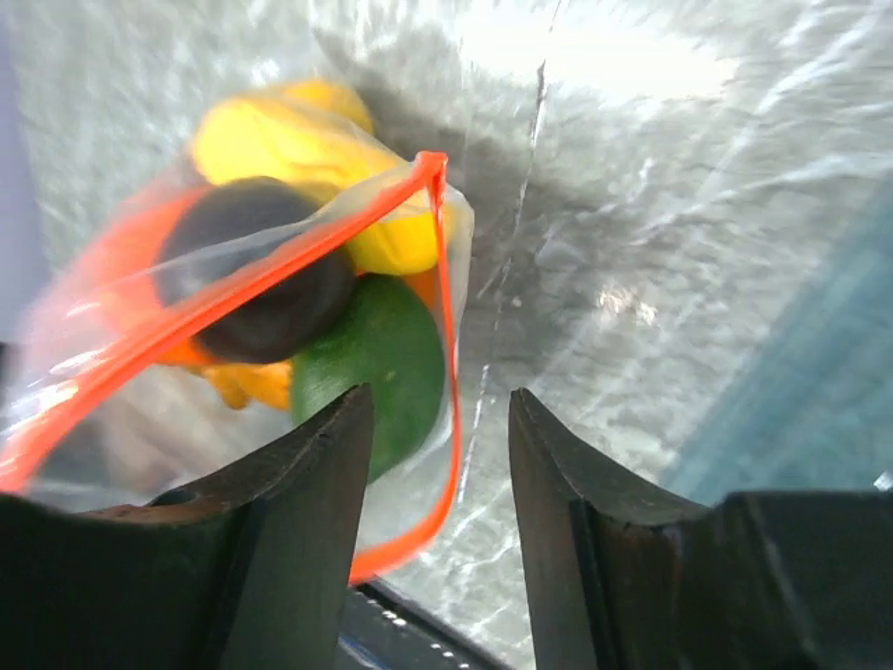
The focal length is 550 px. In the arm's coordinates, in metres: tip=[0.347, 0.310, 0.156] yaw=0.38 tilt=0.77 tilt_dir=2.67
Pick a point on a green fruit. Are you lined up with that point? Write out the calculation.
Green fruit: at (383, 342)
Spot straight below the gripper: (606, 293)
Gap right in the picture: about -0.050 m
Gap up in the picture: about -0.004 m
Picture right, in the arm's axes = (cos(yaw), sin(yaw)) = (cos(0.38), sin(0.38)) = (0.929, 0.371)
Picture up, in the arm's axes = (-sin(yaw), cos(yaw)) = (-0.371, 0.929)
Move = gap right * picture right + gap up * picture up = -0.050 * (0.929, 0.371) + (-0.004) * (-0.371, 0.929) = (-0.045, -0.022) m
Goal = tip + move = (0.347, 0.310) + (-0.045, -0.022) = (0.302, 0.288) m
Length of the move = sqrt((-0.045)^2 + (-0.022)^2) = 0.050 m
Lined up (within 0.02 m)? 0.050 >= 0.02, so no
